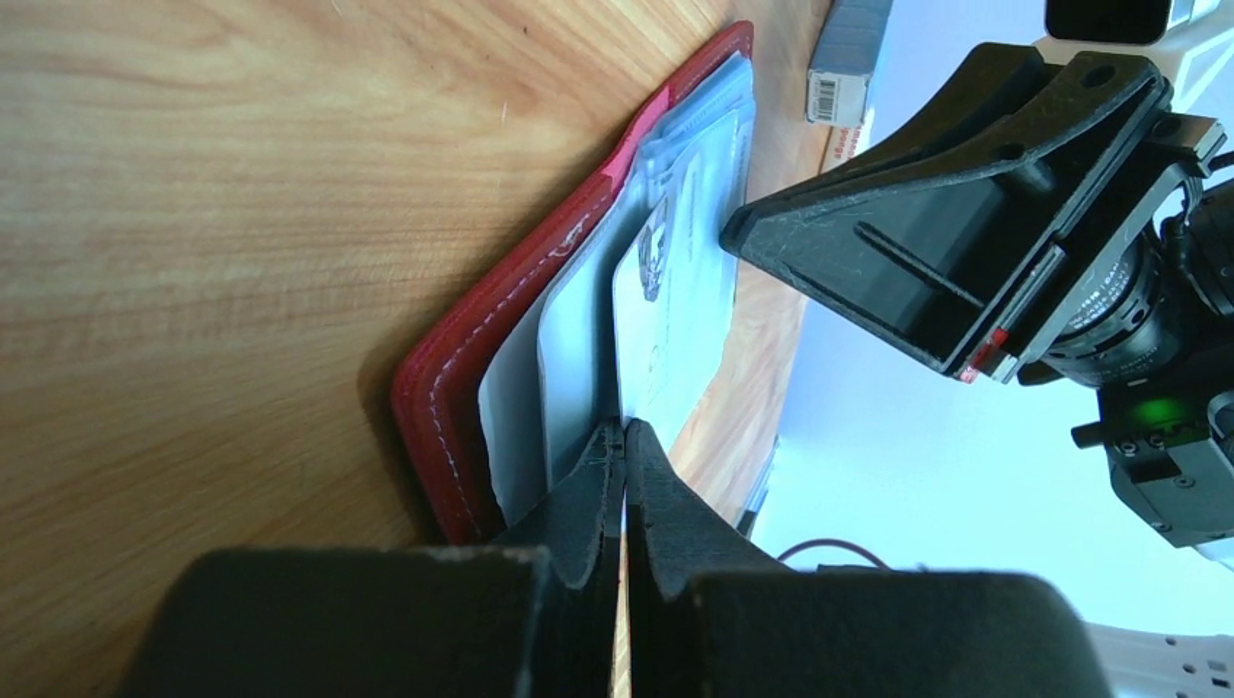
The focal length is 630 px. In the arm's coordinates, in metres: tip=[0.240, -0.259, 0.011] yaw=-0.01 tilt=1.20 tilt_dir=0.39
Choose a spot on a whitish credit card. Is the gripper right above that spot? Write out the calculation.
Whitish credit card: at (662, 327)
Going straight down, the gripper lands at: (590, 420)
Offset right in the picture ≈ 0.019 m
Offset up in the picture ≈ 0.019 m
Picture right, in the arm's axes = (cos(yaw), sin(yaw)) = (cos(-0.01), sin(-0.01)) = (1.000, -0.010)
Picture up, in the arm's axes = (-sin(yaw), cos(yaw)) = (0.010, 1.000)
Move = offset right × picture right + offset up × picture up = 0.019 × (1.000, -0.010) + 0.019 × (0.010, 1.000) = (0.019, 0.019) m
New position = tip + move = (0.240, -0.259) + (0.019, 0.019) = (0.259, -0.240) m
Length of the move = √(0.019² + 0.019²) = 0.027 m
Lined up (within 0.02 m)? 0.027 ≥ 0.02, so no
